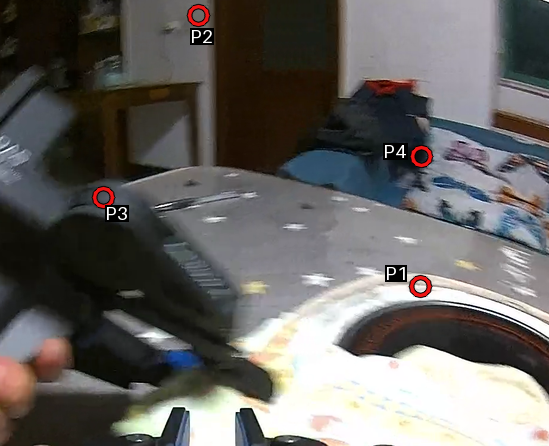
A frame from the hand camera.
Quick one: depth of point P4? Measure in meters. 1.87
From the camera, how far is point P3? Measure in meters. 0.14
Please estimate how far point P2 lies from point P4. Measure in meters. 1.67
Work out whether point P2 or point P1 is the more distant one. point P2
